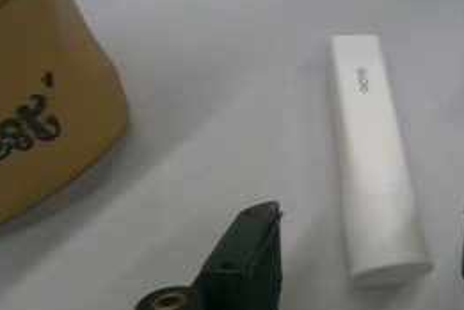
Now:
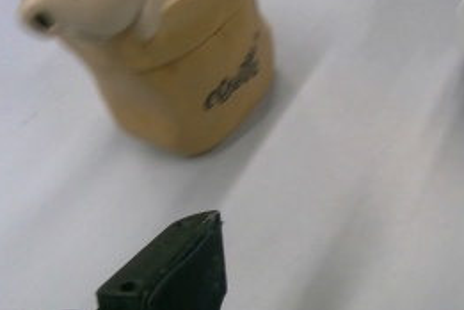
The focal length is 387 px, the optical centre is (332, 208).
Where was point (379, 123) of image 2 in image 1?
hidden
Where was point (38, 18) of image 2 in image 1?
moved
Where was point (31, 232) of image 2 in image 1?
out of view
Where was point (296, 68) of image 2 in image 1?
[163, 129]
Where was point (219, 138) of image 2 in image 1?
out of view
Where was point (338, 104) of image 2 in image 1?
[207, 196]
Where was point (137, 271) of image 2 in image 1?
on the gripper
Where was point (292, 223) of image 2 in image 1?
out of view
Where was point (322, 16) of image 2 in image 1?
[226, 63]
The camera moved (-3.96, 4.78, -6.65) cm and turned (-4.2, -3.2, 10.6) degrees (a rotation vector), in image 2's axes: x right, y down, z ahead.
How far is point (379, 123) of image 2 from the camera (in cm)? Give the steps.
Match in image 1: hidden, so can't triangulate
Depth by eye: about 19.6 cm
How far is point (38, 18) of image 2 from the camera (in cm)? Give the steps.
Match in image 1: it moved, so can't triangulate
Depth by eye: about 10.3 cm
